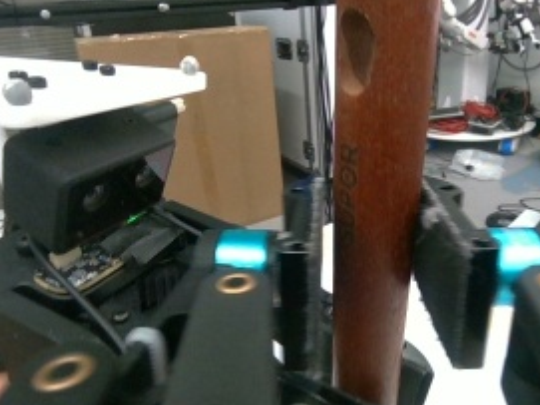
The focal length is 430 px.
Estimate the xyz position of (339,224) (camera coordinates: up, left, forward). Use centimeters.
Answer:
(-0.5, -1.5, 9.0)

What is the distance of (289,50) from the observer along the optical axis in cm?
212.9

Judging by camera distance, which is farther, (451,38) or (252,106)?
(451,38)

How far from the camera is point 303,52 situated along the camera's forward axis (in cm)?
203.0

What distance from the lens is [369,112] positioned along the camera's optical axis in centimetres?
7.7

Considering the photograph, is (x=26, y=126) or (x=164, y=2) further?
(x=164, y=2)

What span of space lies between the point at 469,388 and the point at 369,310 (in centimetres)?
38.7

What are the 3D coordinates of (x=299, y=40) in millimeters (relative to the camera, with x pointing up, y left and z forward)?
(763, -145, 2035)

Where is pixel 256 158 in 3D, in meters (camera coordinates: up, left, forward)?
(0.200, 0.057, 1.993)

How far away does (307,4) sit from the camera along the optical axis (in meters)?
1.19

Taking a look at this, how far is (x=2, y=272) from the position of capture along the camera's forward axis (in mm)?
135

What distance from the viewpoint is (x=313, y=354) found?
8.1 cm

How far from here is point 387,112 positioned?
0.249ft

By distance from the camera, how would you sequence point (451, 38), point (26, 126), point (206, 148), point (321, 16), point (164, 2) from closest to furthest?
point (26, 126) → point (164, 2) → point (321, 16) → point (206, 148) → point (451, 38)

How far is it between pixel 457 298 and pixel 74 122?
0.355ft

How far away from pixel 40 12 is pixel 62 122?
3.264ft

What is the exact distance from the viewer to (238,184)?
200.1 centimetres

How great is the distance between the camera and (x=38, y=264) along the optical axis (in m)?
0.14

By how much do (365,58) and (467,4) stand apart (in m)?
2.89

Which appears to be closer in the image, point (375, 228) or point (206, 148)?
point (375, 228)

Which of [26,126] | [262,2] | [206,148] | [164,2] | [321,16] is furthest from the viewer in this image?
[206,148]

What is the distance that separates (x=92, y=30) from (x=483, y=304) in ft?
6.42
